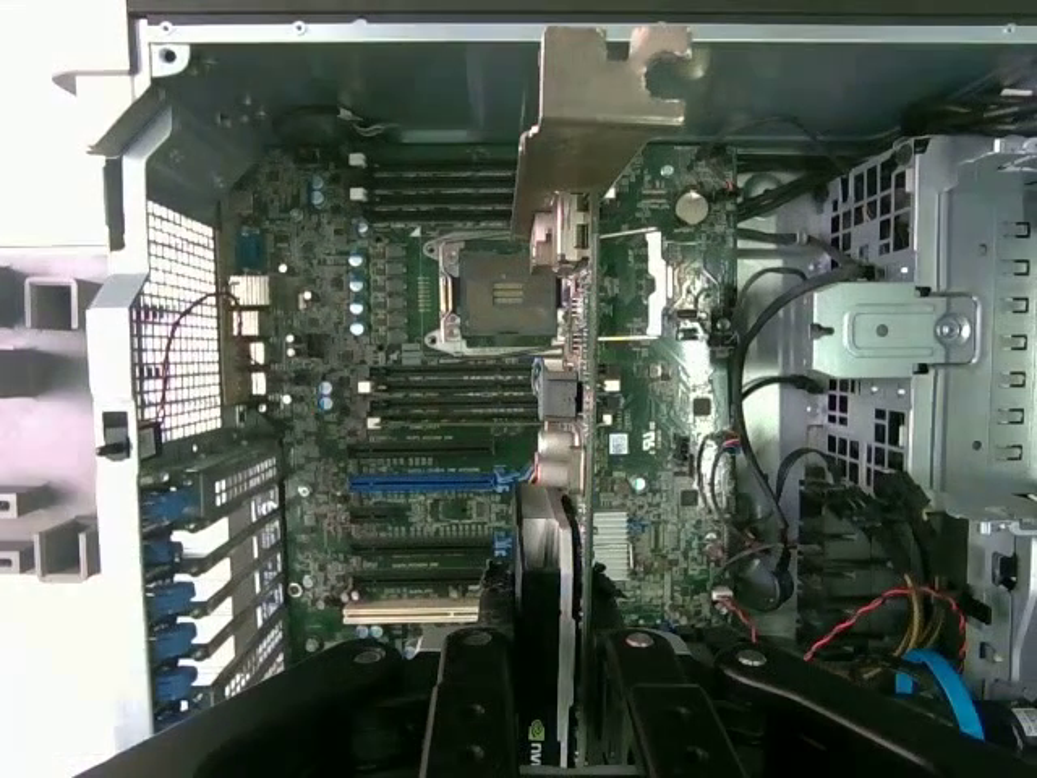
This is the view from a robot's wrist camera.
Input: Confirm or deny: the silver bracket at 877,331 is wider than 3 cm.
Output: yes
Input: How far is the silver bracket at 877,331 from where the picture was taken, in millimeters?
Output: 320 mm
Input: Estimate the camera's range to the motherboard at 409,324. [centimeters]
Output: 39.4 cm
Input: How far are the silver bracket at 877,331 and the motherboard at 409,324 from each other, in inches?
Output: 10.2 in
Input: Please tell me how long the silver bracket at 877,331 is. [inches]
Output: 3.3 in
